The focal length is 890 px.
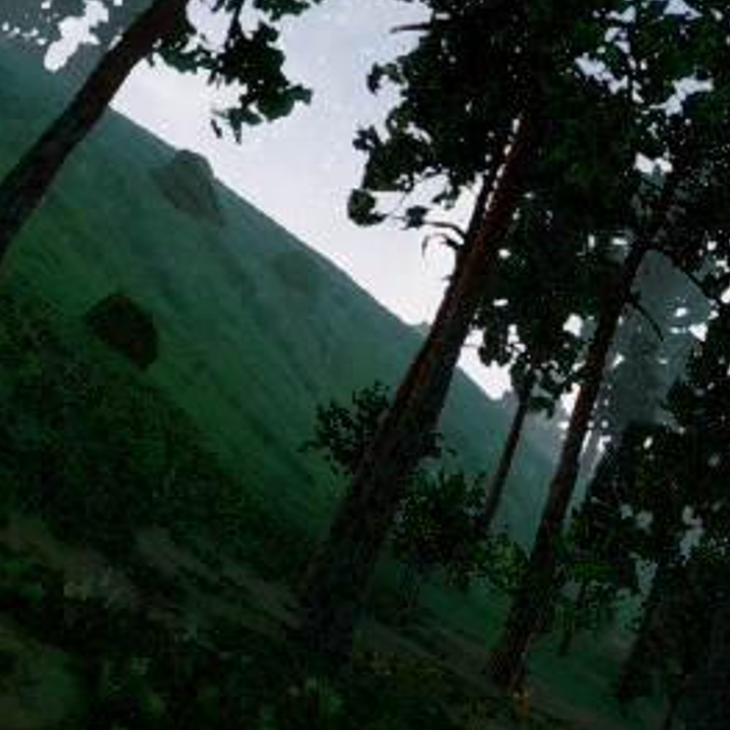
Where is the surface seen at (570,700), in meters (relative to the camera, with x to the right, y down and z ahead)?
(7.89, 12.70, 36.51)

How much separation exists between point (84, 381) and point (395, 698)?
18.4 meters

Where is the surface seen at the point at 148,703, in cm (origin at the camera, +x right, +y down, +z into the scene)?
(-204, 310, 875)

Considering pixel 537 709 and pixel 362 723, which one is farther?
pixel 537 709

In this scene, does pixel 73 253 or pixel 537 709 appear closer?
pixel 537 709

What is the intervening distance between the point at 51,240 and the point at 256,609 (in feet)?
165

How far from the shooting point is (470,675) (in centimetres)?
2938

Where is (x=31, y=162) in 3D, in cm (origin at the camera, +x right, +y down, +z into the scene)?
(-465, -286, 1201)

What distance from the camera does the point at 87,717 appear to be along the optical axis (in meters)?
8.30

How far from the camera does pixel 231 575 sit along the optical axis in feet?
79.2

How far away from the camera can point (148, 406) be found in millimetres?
36786

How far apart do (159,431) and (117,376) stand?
154 inches

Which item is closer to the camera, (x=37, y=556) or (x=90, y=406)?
(x=37, y=556)

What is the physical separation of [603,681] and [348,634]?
1819 inches

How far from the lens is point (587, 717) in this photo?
3434 cm

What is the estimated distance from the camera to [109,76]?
12599mm

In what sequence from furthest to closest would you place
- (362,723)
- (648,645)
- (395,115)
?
(648,645), (395,115), (362,723)

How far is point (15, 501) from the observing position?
1696 cm

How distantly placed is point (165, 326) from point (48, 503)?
50300 millimetres

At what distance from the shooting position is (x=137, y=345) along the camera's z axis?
138ft

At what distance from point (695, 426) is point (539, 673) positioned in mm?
22233

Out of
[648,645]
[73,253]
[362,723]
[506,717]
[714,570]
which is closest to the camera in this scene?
[362,723]

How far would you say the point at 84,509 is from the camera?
18.8m
